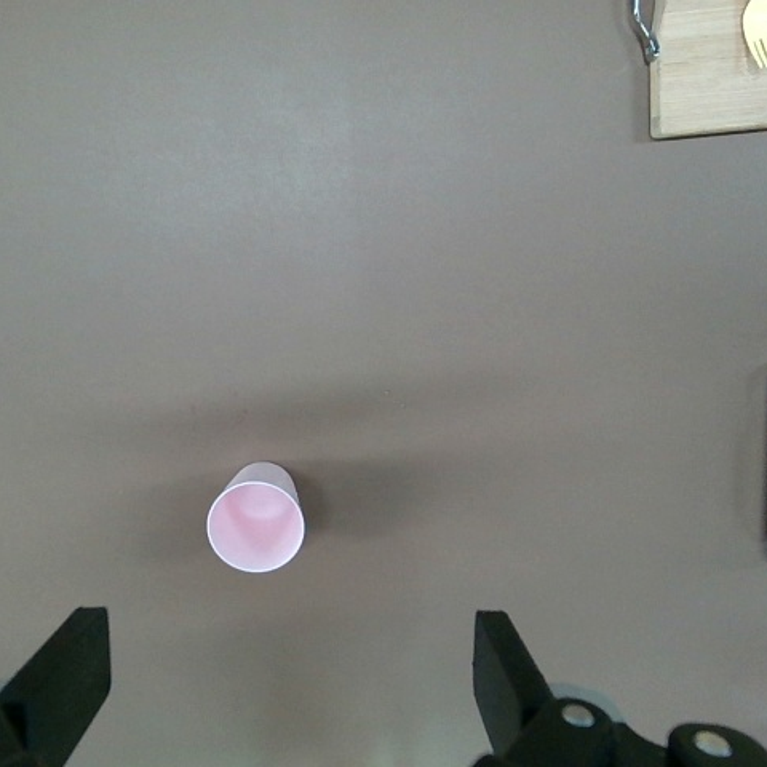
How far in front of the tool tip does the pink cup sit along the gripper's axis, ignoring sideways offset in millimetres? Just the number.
381
